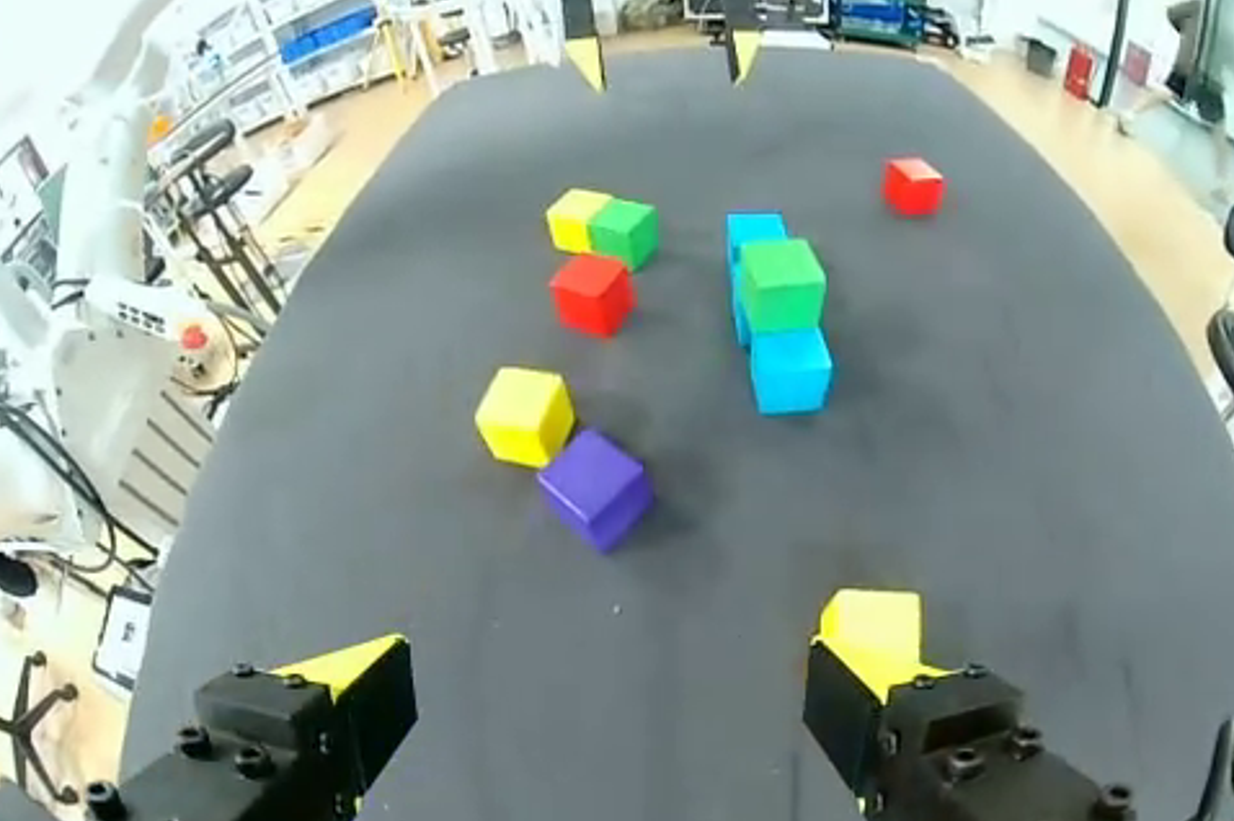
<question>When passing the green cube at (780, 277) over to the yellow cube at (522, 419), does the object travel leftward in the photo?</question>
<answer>yes</answer>
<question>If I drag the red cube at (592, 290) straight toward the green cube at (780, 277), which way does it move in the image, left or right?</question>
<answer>right</answer>
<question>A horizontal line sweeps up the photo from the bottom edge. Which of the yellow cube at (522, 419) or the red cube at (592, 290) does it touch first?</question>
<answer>the yellow cube</answer>
